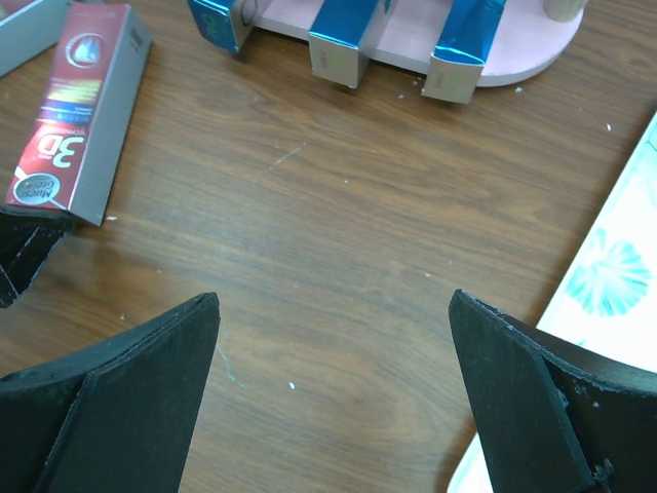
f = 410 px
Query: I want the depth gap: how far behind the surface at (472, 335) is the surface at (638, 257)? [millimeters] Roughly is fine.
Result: 195 millimetres
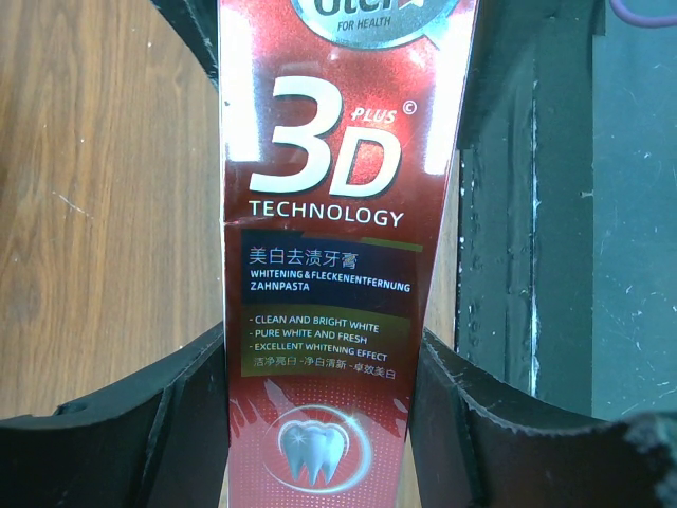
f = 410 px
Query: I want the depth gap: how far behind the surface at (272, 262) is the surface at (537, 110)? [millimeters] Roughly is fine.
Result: 244 millimetres
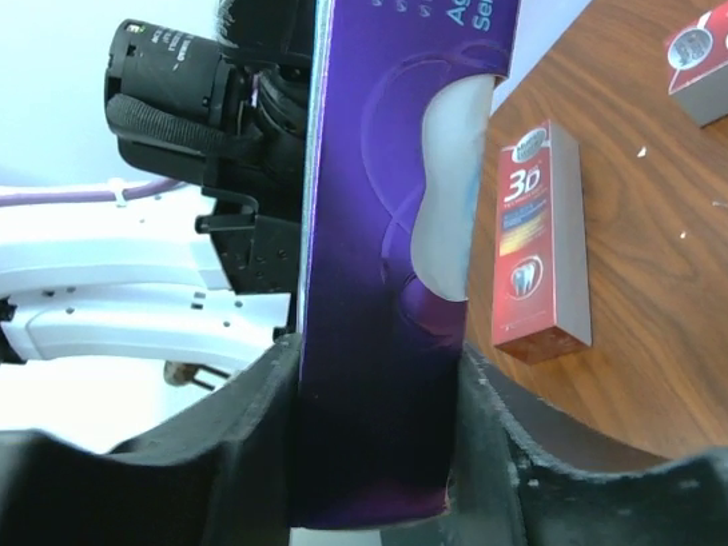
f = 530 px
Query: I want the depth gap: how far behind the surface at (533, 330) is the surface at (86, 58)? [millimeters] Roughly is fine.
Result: 168 millimetres
